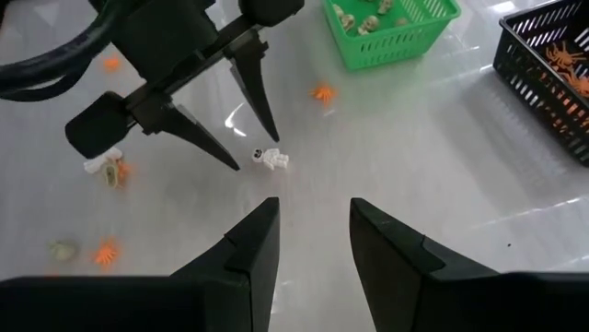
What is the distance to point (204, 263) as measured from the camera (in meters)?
0.062

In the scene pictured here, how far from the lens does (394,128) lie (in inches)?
11.46

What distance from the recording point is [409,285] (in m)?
0.066

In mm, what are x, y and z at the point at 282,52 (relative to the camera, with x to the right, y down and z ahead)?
(-12, -131, 350)

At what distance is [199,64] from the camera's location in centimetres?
21.3

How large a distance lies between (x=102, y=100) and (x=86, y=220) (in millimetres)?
140

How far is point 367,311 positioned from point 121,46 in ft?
0.771

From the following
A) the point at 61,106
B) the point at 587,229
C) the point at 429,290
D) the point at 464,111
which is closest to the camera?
the point at 429,290

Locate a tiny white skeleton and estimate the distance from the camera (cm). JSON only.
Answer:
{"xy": [270, 158], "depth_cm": 27.6}

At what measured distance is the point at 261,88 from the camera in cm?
23.4

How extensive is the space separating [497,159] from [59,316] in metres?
0.316

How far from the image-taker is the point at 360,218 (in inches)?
3.64

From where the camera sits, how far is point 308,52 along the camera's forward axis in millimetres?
346

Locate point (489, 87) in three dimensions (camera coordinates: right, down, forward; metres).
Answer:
(0.200, -0.079, 0.302)

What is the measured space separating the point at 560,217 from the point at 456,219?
0.082 metres

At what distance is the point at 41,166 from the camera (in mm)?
311

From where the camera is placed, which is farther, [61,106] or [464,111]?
[61,106]
